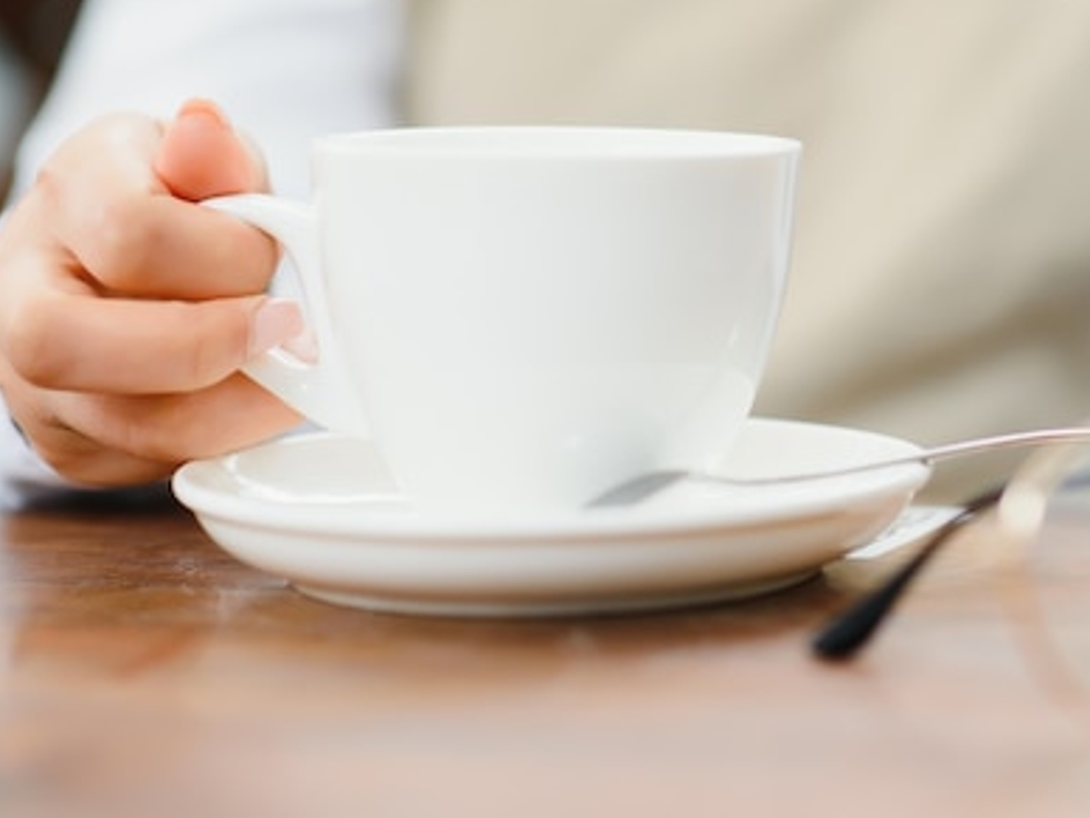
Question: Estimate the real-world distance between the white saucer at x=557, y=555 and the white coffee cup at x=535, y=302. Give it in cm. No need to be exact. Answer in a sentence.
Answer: distance from the white saucer at x=557, y=555 to the white coffee cup at x=535, y=302 is roughly 5cm

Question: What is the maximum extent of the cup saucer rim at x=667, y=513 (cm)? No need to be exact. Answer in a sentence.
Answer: The length of the cup saucer rim at x=667, y=513 is about 15cm.

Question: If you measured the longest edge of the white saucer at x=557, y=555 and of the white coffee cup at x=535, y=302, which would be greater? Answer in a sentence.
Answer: In actual size, the bigger of the white coffee cup at x=535, y=302 and the white saucer at x=557, y=555 is the white saucer.

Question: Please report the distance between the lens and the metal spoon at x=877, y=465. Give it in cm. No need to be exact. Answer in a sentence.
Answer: The metal spoon at x=877, y=465 sits 72cm from the camera.

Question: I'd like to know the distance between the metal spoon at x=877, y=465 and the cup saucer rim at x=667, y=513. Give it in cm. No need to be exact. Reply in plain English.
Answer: Straight-line distance, the metal spoon at x=877, y=465 to the cup saucer rim at x=667, y=513: 7cm.

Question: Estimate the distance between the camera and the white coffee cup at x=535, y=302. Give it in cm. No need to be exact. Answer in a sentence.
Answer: The estimated depth of the white coffee cup at x=535, y=302 from the camera is 68cm.

